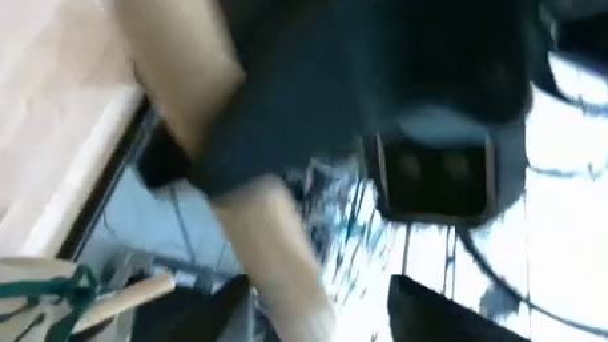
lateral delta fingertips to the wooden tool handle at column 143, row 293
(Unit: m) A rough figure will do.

Left 0.13 m

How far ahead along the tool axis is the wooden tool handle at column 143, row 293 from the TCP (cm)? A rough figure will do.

Roughly 23 cm

